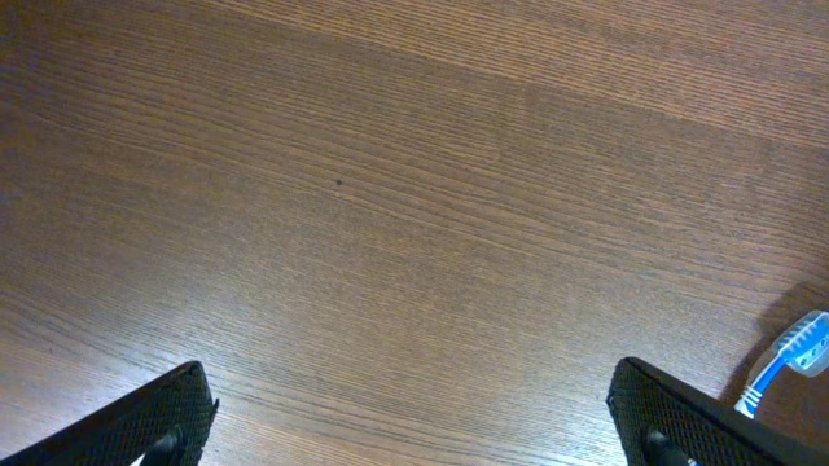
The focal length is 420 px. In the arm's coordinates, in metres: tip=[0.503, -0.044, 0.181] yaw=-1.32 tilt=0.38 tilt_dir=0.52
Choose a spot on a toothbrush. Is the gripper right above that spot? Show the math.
Toothbrush: pixel (801, 344)
Going straight down, the gripper lands at: (444, 258)
Error right in the picture: about 0.216 m
Error up in the picture: about -0.045 m
Picture right, in the arm's axes = (cos(yaw), sin(yaw)) = (cos(-1.32), sin(-1.32)) = (0.248, -0.969)
Picture up, in the arm's axes = (-sin(yaw), cos(yaw)) = (0.969, 0.248)
Move = error right * picture right + error up * picture up = 0.216 * (0.248, -0.969) + (-0.045) * (0.969, 0.248) = (0.010, -0.220) m
Goal = tip + move = (0.503, -0.044) + (0.010, -0.220) = (0.513, -0.264) m
Distance to move = sqrt(0.010^2 + (-0.220)^2) = 0.220 m
Lined up (within 0.02 m)? 0.220 >= 0.02, so no
